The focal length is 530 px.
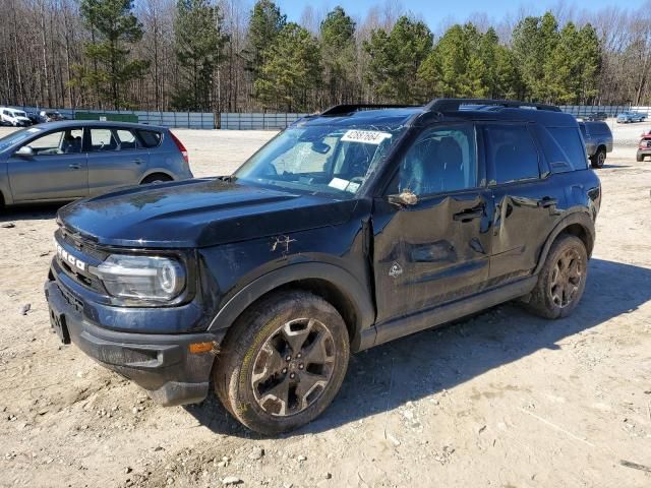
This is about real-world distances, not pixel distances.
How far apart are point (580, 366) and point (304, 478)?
2425 mm

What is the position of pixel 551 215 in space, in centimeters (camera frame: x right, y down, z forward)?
(191, -24, 450)

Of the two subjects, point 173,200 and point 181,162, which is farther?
point 181,162

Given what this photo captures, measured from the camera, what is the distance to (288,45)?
204 feet

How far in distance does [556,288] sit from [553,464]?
88.6 inches

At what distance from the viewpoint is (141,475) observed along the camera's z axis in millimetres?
2727

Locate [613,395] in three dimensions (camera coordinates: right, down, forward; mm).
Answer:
(1954, 1030, 3609)

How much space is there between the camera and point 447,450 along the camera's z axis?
2979 millimetres

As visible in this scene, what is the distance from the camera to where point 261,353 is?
288 cm

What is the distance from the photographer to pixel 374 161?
3441 mm

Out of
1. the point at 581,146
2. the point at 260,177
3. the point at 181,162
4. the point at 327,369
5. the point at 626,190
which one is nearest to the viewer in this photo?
the point at 327,369

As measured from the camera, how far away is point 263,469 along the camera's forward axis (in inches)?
110

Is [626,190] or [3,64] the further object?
[3,64]

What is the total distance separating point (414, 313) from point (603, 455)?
1.32 meters

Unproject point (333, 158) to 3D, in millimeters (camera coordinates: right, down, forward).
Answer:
(54, -607, 3762)

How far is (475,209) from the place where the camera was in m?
3.79

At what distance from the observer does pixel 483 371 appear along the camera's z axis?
154 inches

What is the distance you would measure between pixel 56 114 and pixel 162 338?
5132cm

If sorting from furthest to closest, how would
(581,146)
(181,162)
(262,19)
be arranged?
(262,19)
(181,162)
(581,146)

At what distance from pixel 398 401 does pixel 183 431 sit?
135 cm

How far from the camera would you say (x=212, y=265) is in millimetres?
2619

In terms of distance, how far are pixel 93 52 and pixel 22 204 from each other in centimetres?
5238

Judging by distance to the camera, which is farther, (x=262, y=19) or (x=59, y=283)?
(x=262, y=19)
